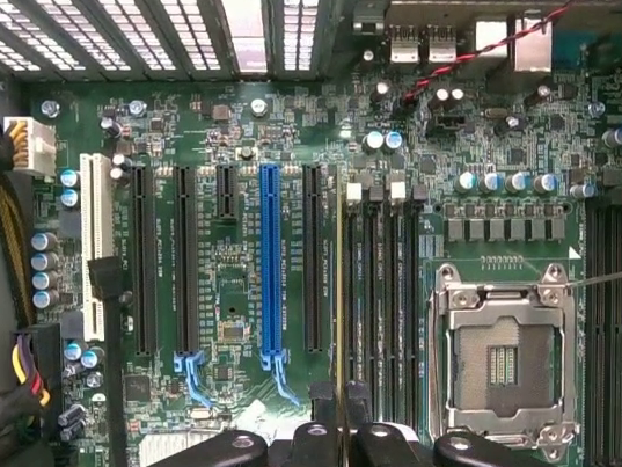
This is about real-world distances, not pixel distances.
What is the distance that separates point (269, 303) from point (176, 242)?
0.052 meters

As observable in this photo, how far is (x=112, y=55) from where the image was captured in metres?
0.193

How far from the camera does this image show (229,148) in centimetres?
22.4

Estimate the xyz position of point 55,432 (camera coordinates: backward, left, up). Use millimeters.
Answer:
(-208, 121, -94)

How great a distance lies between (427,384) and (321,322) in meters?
0.062

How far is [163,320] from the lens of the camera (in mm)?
220

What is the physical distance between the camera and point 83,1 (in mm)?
151

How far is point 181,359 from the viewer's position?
20.5 centimetres

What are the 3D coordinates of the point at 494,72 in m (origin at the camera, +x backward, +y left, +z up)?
(-0.220, -0.087, 0.076)

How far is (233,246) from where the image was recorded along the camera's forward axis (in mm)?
222

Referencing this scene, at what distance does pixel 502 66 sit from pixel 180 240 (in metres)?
0.169

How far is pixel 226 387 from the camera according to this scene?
22.0 cm

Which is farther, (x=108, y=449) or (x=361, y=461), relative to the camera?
(x=108, y=449)

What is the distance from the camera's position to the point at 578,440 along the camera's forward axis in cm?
22.9

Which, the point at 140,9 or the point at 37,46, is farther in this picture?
the point at 37,46

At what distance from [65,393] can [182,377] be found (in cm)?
5.7

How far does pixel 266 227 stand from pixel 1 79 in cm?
13.8

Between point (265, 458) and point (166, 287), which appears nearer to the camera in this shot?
point (265, 458)

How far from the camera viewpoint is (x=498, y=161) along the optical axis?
0.756ft

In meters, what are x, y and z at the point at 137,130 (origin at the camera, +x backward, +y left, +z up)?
(-0.222, 0.084, 0.050)

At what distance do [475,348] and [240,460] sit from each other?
16.5 centimetres

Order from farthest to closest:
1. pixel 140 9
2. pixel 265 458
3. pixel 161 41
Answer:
pixel 161 41, pixel 140 9, pixel 265 458

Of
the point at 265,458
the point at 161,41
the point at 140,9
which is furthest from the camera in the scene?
the point at 161,41
